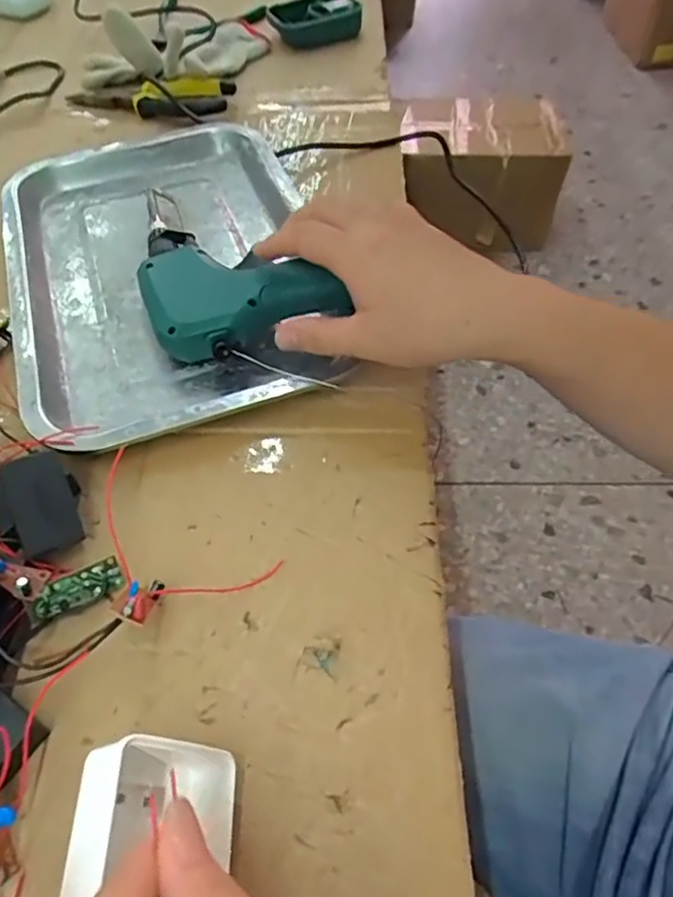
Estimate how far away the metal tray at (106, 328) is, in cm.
42.3
